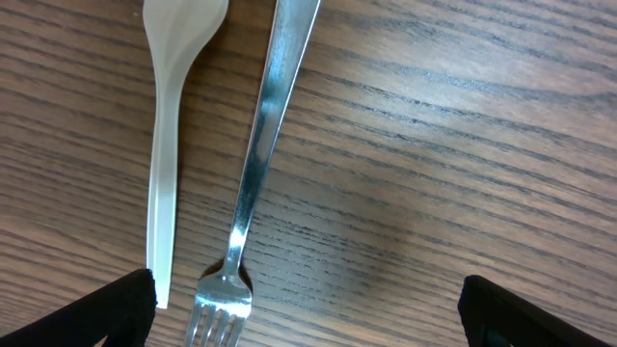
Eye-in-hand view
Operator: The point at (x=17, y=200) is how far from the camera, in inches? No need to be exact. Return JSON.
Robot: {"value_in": 5}
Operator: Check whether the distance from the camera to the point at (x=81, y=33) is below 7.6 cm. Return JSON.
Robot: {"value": false}
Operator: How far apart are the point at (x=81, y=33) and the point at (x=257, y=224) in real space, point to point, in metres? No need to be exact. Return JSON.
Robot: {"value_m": 0.09}
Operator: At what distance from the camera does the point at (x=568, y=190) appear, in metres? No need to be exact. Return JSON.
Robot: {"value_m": 0.12}
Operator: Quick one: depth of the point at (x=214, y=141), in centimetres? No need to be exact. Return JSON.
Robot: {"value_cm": 12}
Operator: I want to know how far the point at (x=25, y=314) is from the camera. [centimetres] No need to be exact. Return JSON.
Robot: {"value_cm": 15}
